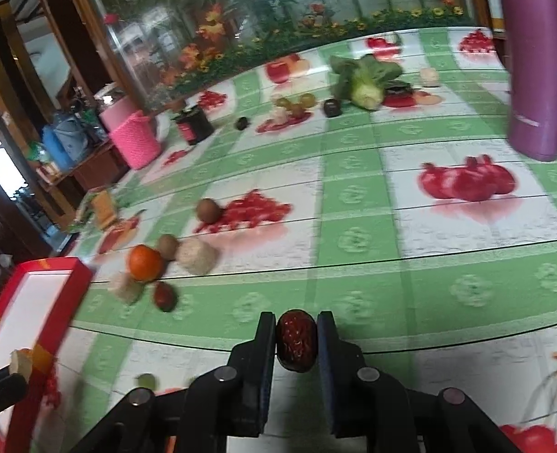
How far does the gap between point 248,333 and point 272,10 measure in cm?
133.8

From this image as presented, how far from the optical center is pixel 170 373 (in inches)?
6.03

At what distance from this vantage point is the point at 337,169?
9.90 inches

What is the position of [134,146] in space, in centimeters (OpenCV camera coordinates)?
(-28.1, -15.9, 48.5)

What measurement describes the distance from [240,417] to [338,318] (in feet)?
0.309

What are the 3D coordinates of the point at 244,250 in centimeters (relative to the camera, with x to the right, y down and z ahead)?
(-2.6, 1.8, 21.6)

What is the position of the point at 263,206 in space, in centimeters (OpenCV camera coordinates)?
(-1.3, -1.8, 24.9)

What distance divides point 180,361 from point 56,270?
30.0 cm

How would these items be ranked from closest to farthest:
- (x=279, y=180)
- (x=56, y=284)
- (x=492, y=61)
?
(x=279, y=180)
(x=56, y=284)
(x=492, y=61)

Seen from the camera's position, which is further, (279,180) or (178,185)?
(178,185)

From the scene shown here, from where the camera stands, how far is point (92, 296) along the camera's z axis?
25.6 centimetres

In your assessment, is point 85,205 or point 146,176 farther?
point 146,176

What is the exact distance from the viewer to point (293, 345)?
10.7 centimetres

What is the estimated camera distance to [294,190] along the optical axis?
0.250 m

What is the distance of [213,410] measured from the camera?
6.0 cm

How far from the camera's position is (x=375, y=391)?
0.211ft

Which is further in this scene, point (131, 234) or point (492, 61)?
point (492, 61)

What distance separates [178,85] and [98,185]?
30.48 inches

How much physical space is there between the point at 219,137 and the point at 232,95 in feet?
0.555

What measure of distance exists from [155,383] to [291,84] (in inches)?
20.70

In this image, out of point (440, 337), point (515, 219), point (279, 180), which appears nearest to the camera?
point (440, 337)

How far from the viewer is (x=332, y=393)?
68 mm

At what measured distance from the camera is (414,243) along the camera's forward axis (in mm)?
163
